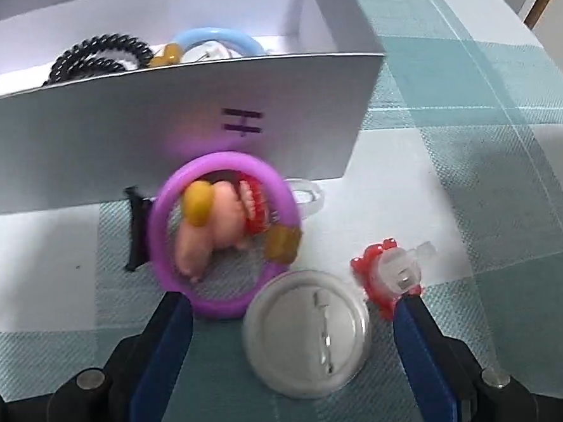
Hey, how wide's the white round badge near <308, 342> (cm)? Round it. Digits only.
4

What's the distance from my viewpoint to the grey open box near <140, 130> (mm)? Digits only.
110

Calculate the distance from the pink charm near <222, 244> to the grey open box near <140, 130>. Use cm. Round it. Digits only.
4

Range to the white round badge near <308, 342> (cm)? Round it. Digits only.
12

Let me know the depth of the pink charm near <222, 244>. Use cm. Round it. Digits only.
13

